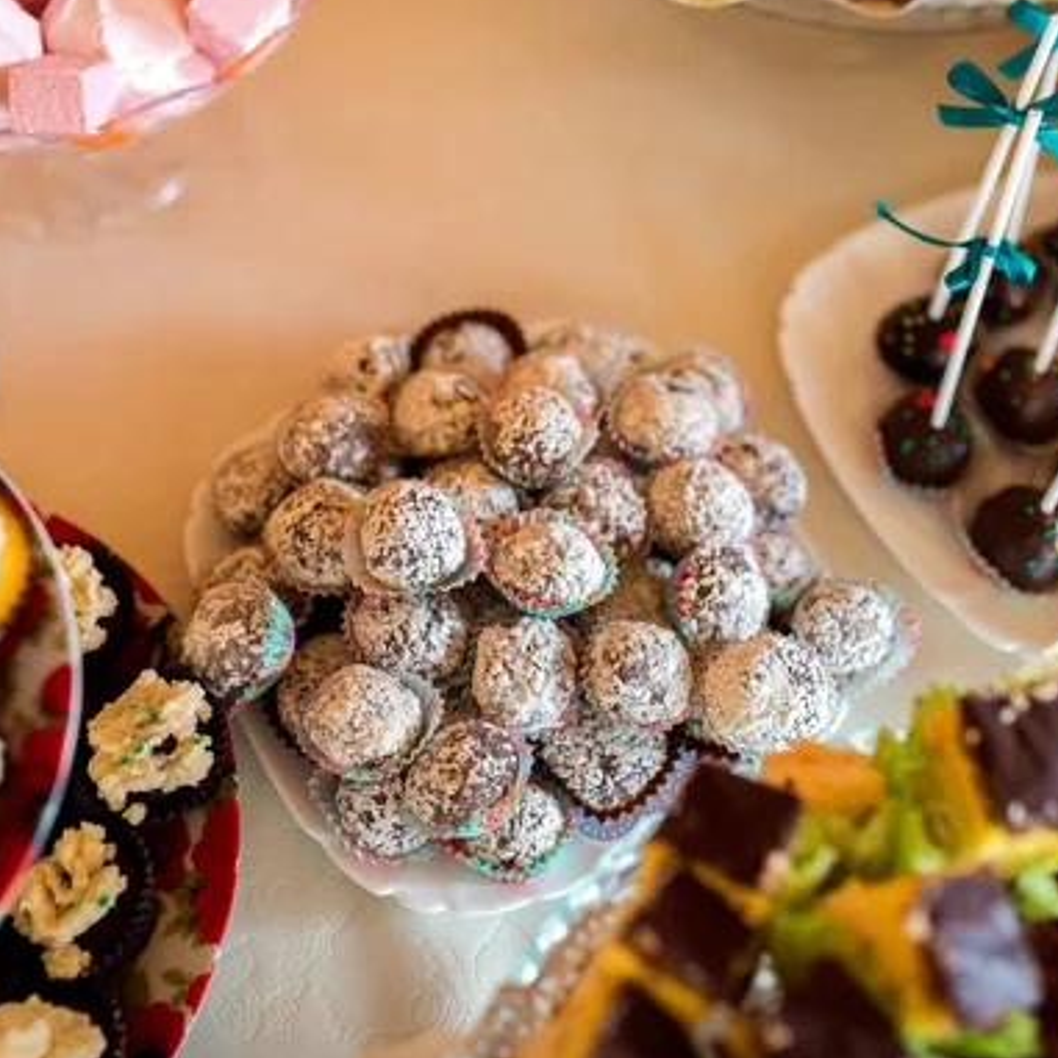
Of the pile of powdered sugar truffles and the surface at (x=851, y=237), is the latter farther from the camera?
yes
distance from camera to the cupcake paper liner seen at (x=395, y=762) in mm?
The estimated depth of the cupcake paper liner seen at (x=395, y=762) from the camera is 624 mm.
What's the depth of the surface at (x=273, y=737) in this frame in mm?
From the lens, the surface at (x=273, y=737) is about 654 mm away.
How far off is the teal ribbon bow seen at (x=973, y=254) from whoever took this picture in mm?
The teal ribbon bow seen at (x=973, y=254) appears at a camera distance of 663 mm.
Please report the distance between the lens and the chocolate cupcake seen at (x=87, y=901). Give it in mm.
The distance between the camera and the chocolate cupcake seen at (x=87, y=901) comes out to 592 mm.
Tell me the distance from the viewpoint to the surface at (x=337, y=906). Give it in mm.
Measured from the camera, the surface at (x=337, y=906) is 659 mm away.
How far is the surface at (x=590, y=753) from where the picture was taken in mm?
The distance between the lens and the surface at (x=590, y=753) is 640 mm.
